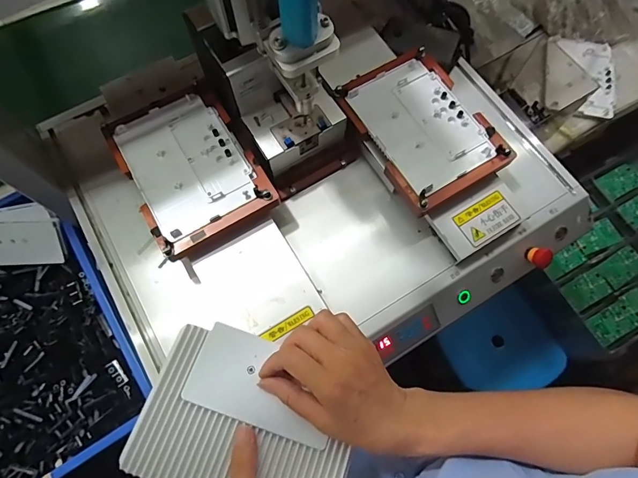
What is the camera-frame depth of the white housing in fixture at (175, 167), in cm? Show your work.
Edges: (155, 108), (212, 220)
Actual size across the view ≈ 16.6 cm
Size in pixels = √((212 − 155)² + (220 − 108)²) = 126 px
Focal length ≈ 390 px
Depth = focal length × actual size / size in pixels = 390 × 16.6 / 126 = 51.4 cm
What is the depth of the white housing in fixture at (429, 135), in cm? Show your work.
Edges: (382, 73), (459, 176)
Actual size across the view ≈ 17.5 cm
Size in pixels = √((459 − 382)² + (176 − 73)²) = 129 px
Depth = focal length × actual size / size in pixels = 390 × 17.5 / 129 = 52.9 cm
